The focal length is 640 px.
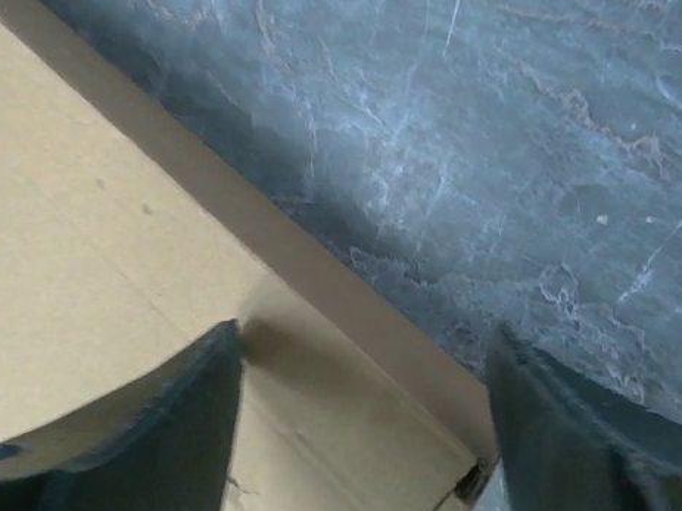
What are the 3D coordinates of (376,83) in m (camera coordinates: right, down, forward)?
(0.011, -0.054, 0.199)

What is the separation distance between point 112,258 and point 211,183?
34 millimetres

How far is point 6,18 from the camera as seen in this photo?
0.620 feet

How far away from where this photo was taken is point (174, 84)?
9.13 inches

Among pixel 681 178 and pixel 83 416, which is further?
pixel 681 178

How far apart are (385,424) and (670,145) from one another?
10.6cm

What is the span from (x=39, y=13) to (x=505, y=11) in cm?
15.7

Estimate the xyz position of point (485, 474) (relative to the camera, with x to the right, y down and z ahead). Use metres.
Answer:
(0.032, 0.048, 0.137)

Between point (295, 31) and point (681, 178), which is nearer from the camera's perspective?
point (681, 178)

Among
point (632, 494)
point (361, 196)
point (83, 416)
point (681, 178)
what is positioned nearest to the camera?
point (632, 494)

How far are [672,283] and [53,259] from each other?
6.64 inches

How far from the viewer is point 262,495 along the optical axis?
5.98 inches

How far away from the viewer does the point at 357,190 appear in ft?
0.669

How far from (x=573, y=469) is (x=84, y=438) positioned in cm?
6.4

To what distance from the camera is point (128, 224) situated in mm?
167

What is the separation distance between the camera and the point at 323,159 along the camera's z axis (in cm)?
20.8

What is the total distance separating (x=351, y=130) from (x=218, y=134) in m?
0.050

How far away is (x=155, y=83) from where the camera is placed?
23.5cm

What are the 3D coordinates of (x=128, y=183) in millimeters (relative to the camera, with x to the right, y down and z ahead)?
(-54, -19, 166)

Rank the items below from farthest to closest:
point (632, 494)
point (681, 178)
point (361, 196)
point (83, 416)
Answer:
point (361, 196) → point (681, 178) → point (83, 416) → point (632, 494)

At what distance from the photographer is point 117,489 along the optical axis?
7.4 cm

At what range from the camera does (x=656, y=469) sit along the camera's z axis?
64 mm
